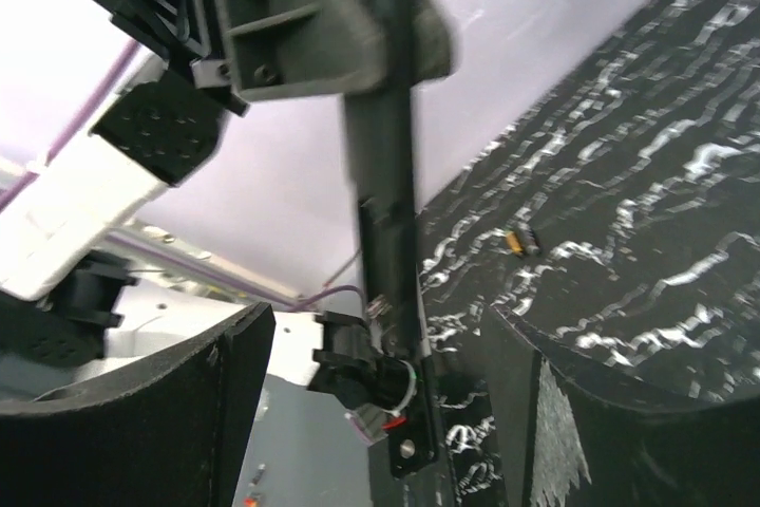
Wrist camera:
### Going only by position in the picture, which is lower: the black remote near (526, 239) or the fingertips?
the fingertips

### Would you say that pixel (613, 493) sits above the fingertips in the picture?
no

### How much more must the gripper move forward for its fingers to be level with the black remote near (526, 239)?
27.3cm

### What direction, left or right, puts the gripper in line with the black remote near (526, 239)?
right

